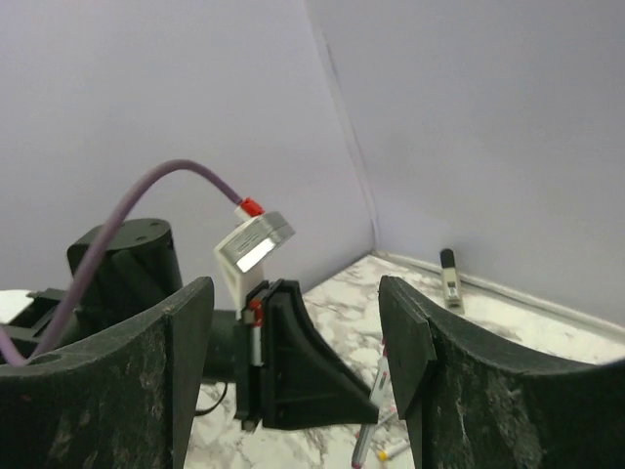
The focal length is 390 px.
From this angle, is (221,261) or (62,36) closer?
(221,261)

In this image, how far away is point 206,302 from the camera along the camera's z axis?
0.449 feet

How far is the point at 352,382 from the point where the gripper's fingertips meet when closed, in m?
0.17

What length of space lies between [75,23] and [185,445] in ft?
2.24

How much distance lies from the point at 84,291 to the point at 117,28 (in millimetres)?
531

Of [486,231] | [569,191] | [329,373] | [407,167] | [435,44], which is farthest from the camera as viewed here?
[407,167]

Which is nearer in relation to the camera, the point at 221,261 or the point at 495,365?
the point at 495,365

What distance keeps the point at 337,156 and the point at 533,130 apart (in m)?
0.44

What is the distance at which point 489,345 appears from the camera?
0.263 ft

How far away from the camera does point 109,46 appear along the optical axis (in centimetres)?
60.7

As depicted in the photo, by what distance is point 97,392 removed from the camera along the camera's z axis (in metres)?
0.07

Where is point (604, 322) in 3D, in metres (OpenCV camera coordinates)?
(0.444, 0.132, 0.580)

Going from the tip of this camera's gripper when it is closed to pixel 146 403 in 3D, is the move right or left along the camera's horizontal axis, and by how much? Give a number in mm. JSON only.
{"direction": "left", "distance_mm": 31}

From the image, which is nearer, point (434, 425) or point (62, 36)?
point (434, 425)

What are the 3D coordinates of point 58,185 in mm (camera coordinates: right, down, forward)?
(-408, -81, 605)

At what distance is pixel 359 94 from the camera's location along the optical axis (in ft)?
2.69

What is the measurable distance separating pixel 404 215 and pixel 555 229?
32.9 centimetres

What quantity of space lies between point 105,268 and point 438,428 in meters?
0.24

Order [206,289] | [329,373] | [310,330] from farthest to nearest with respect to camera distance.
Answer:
[310,330]
[329,373]
[206,289]

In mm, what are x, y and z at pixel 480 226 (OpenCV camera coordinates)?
(309, -19, 711)

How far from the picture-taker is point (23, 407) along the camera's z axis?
0.166 feet

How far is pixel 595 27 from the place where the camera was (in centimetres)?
44.6

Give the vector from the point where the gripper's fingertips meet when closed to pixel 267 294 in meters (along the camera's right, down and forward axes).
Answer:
(-0.027, 0.023, 0.125)

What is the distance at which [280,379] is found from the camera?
10.99 inches

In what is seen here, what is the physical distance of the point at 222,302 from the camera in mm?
806

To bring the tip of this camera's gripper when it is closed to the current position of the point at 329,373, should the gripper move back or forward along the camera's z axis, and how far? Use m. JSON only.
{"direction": "forward", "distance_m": 0.132}

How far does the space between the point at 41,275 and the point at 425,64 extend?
730mm
